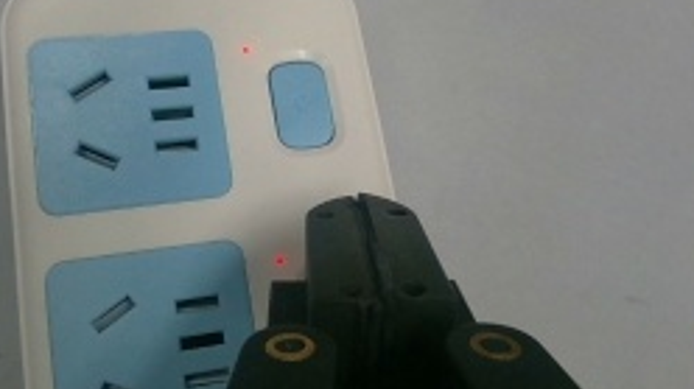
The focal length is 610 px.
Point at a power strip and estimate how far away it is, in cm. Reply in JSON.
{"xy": [194, 127], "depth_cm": 11.6}
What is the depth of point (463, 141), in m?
0.157
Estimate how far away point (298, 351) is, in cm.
7.0
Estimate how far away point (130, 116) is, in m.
0.114
